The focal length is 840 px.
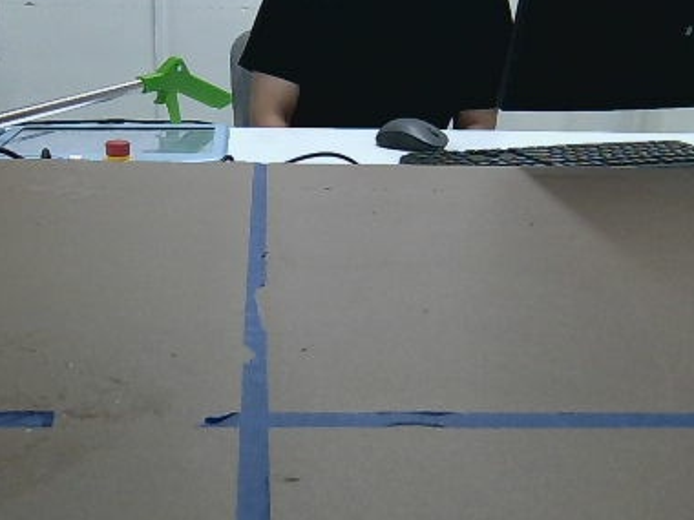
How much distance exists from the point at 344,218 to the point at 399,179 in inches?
4.29

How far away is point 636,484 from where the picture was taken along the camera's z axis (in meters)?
0.278

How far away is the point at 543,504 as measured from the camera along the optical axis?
0.264m

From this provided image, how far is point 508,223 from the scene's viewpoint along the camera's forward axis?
54.8 cm

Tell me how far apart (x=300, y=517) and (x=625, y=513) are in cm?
10.0

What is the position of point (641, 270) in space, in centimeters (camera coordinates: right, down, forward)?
(16.1, 0.6, 47.6)

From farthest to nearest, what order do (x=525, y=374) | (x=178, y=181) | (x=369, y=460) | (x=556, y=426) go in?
1. (x=178, y=181)
2. (x=525, y=374)
3. (x=556, y=426)
4. (x=369, y=460)

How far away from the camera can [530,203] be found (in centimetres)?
59.7

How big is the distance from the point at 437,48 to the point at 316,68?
0.224m

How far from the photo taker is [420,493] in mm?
265

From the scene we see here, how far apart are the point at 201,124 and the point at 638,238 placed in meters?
0.767

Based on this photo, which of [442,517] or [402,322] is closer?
[442,517]

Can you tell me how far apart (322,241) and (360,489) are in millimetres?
245

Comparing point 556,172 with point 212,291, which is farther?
point 556,172

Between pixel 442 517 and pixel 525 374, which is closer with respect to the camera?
pixel 442 517

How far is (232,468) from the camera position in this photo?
27.2cm

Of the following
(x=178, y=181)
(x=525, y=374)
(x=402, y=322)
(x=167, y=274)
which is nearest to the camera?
(x=525, y=374)

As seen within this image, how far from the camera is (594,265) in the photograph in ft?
1.573

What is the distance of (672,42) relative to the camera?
0.783 metres

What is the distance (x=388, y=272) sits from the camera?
45.4cm

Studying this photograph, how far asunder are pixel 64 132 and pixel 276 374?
881 mm

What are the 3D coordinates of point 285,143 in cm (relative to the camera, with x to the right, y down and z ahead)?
(-9.1, -17.3, 124.9)

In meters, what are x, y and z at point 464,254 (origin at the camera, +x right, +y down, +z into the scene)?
(0.067, -0.003, 0.486)
